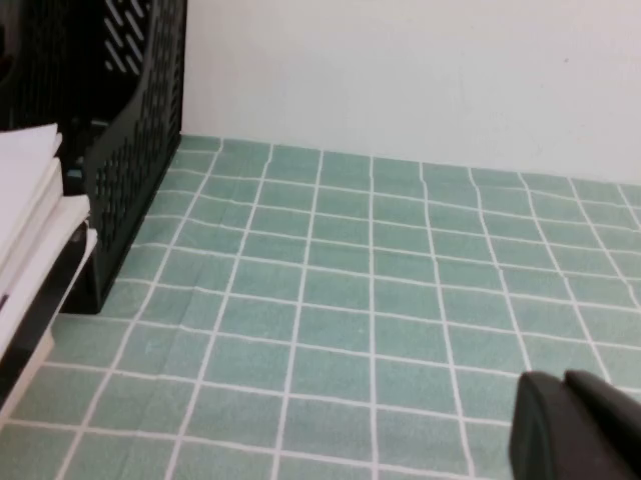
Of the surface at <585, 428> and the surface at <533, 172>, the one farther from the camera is the surface at <533, 172>.
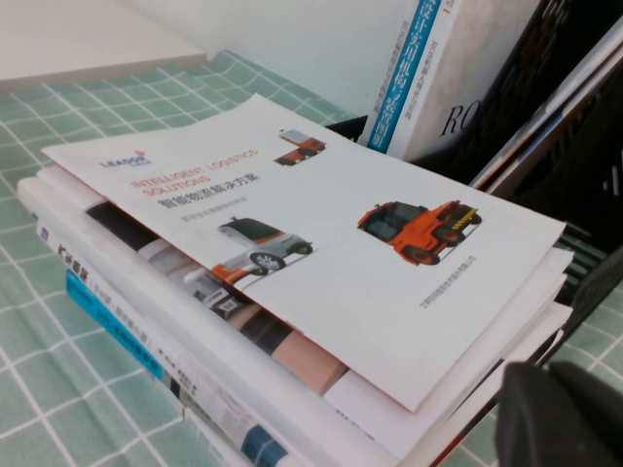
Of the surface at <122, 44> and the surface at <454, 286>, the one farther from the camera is the surface at <122, 44>.
